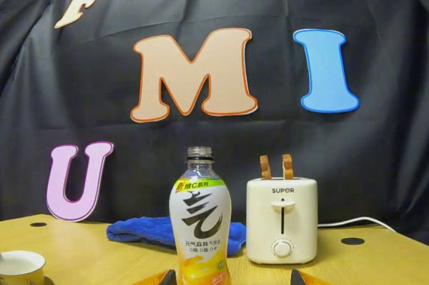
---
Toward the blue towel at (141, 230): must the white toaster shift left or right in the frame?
left
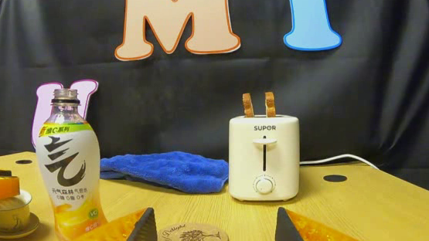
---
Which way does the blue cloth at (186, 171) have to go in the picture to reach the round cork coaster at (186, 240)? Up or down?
down
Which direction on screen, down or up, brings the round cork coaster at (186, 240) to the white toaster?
up
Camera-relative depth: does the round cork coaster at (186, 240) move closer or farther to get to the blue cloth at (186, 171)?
farther
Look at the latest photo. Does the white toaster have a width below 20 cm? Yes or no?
yes
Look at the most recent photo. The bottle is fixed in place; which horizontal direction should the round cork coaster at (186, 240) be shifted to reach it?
left
